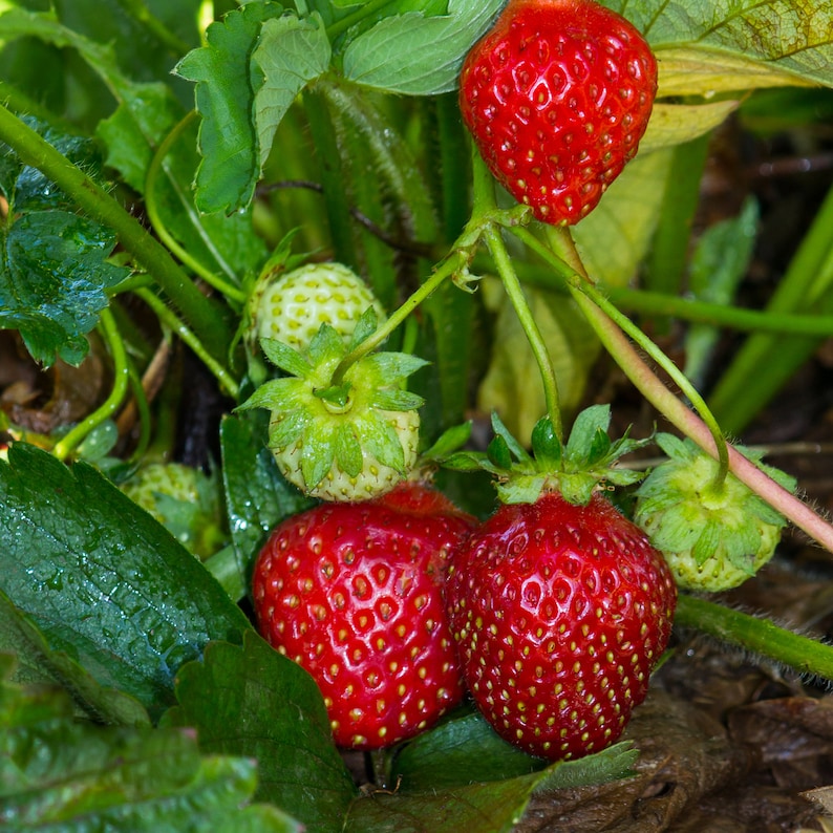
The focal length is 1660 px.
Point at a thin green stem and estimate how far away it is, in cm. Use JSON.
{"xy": [528, 326], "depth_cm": 21.8}
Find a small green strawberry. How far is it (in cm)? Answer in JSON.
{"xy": [341, 415], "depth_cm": 22.3}
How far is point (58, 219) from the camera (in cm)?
22.9
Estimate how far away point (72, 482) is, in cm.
22.7
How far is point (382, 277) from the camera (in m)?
0.29
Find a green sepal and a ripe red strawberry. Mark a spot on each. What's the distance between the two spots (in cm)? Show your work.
Green sepal: pixel (553, 460), depth ≈ 22.4 cm
Ripe red strawberry: pixel (367, 610), depth ≈ 22.9 cm
Gap across the image ≈ 3.3 cm
Depth gap = 22.9 - 22.4 = 0.5 cm
Total distance = √(gap across the image² + depth gap²) = √(3.3² + 0.5²) = 3.3 cm
